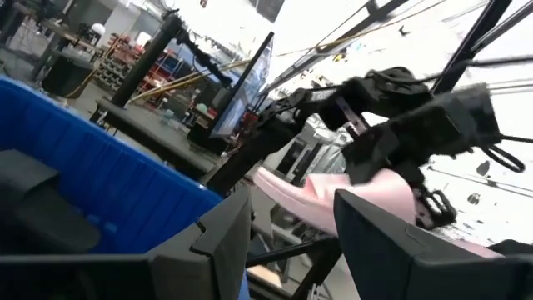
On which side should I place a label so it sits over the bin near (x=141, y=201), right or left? left
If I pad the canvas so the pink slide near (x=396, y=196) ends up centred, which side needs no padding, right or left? left
